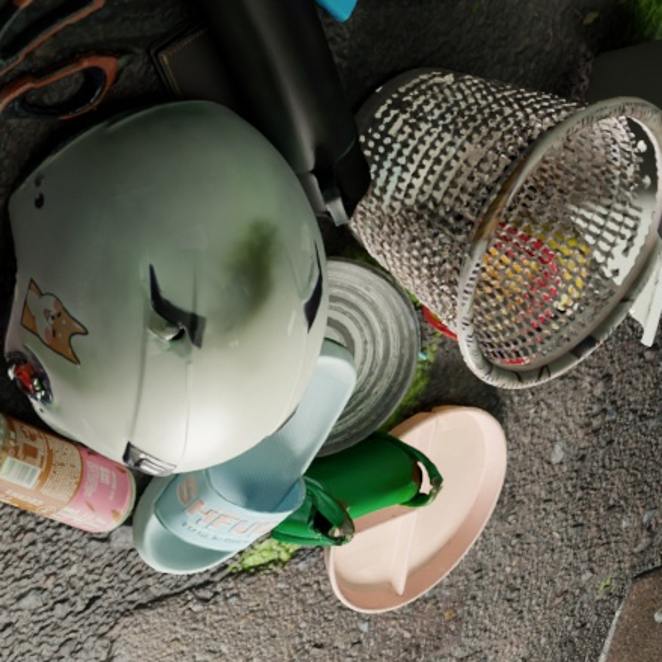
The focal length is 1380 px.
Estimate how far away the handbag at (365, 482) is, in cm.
117.2
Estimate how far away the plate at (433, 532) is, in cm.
133.5
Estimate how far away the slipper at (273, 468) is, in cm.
108.1
